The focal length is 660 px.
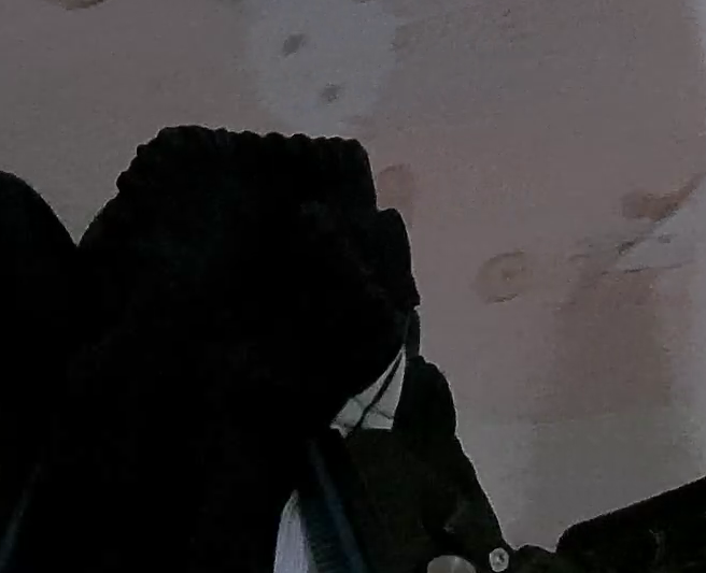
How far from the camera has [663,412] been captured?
0.731m

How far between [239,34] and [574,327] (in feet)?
1.845

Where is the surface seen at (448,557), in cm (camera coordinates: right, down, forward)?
(1.5, 3.8, 8.8)

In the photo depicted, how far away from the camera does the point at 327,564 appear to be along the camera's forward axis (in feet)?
0.325

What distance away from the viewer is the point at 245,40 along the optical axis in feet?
1.238

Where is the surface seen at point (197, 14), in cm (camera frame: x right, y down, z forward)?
(-8.3, -15.6, 34.8)

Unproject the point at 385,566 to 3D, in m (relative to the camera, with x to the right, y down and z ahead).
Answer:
(0.006, 0.038, 0.086)

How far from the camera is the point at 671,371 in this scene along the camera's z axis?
73.9cm

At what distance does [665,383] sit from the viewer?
29.05 inches

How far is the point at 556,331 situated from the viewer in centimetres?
77.7

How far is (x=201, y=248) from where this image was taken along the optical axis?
11.1 cm

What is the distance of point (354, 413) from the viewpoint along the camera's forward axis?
0.387ft

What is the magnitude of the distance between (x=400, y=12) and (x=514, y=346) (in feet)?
1.446

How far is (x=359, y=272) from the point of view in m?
0.116

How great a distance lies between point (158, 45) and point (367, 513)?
31.8 centimetres

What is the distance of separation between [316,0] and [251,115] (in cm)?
8.7
